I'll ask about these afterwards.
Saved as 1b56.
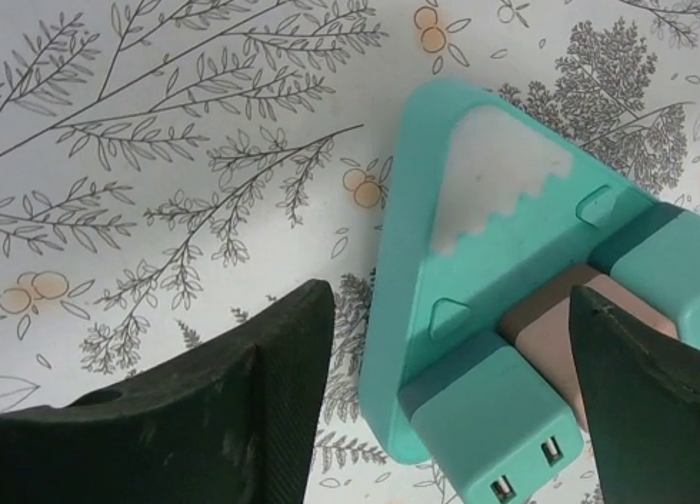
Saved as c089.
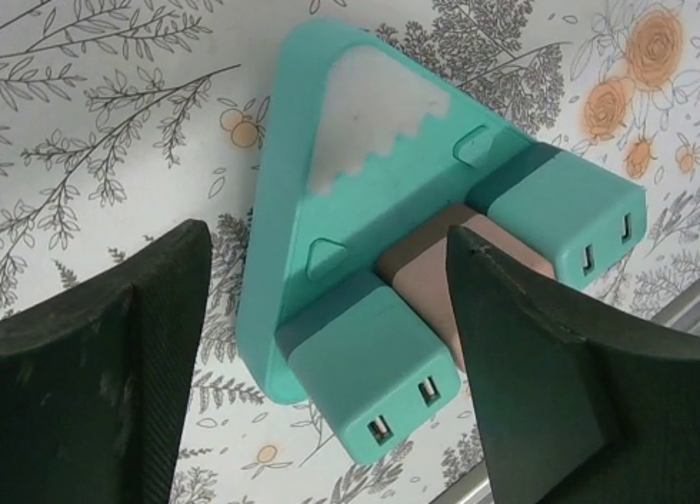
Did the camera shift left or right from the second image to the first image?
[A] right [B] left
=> [B] left
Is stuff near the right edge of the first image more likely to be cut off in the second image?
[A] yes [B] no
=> [B] no
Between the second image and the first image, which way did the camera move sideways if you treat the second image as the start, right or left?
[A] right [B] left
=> [B] left
